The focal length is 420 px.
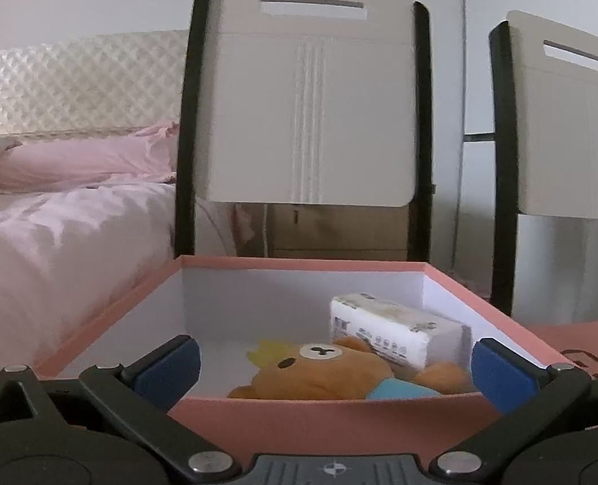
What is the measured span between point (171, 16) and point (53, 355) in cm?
139.8

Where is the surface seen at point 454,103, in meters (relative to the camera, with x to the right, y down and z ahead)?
(0.560, -0.511, 1.411)

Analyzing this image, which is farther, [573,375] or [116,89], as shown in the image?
[116,89]

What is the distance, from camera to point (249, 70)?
1.750ft

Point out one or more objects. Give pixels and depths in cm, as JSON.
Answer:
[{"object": "pink box", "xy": [328, 417], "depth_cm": 17.9}, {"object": "pink bed", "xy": [0, 245], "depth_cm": 26.7}, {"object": "brown teddy bear", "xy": [333, 369], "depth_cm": 30.3}, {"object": "white tissue pack", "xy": [398, 329], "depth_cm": 36.4}]

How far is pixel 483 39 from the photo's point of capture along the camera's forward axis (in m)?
1.231

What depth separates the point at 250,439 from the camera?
0.582 ft

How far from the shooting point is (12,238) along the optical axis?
0.289 meters

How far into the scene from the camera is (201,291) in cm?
50.8

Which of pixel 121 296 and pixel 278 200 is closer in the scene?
pixel 121 296

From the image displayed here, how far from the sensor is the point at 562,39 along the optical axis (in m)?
0.550

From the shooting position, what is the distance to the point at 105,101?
1211 mm

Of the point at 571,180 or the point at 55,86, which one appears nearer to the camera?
the point at 571,180

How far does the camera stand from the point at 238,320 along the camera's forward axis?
0.513m

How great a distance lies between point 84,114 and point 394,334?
4.121 feet

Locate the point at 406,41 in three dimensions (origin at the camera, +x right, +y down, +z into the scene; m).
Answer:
(0.148, -0.286, 0.538)

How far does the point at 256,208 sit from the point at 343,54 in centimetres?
72.1

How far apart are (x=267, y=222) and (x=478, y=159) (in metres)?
0.790
